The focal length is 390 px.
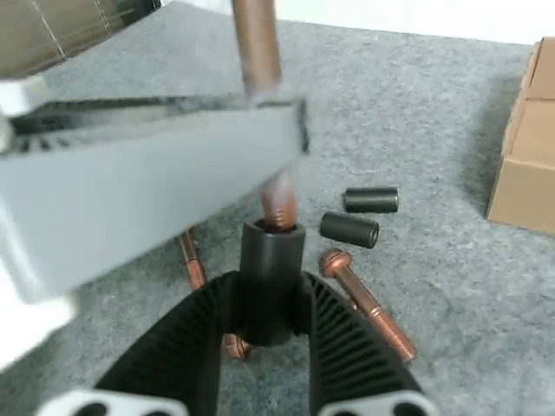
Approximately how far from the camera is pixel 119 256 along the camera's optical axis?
0.072 meters

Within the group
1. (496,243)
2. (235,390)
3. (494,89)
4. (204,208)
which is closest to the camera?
(204,208)

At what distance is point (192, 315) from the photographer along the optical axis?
0.100m

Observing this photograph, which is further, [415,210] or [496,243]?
[415,210]

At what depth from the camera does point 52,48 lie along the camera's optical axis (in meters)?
0.603

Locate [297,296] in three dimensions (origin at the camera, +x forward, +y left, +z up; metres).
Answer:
(0.118, -0.003, -0.027)

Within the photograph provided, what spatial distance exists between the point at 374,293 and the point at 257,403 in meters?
0.085

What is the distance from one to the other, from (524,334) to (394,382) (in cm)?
14.8

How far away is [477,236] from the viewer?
239 mm

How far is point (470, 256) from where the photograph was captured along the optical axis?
0.752ft

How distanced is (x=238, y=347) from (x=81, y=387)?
0.090 metres

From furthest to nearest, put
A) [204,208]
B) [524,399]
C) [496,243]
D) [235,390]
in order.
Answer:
[496,243] → [235,390] → [524,399] → [204,208]

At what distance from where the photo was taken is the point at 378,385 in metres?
0.081

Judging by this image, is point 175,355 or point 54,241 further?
point 175,355

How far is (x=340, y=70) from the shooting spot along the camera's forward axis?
1.371 ft

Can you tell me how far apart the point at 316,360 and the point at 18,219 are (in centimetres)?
6.5

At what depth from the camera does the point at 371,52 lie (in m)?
0.434

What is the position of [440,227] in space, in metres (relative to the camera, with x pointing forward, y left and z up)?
(0.248, -0.097, -0.012)

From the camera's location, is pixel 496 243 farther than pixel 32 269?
Yes

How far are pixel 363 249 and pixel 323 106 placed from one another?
0.178 m

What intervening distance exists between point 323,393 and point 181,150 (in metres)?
0.058

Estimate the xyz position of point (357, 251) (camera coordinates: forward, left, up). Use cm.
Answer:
(24.5, -4.4, -2.7)

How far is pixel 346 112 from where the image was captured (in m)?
0.359
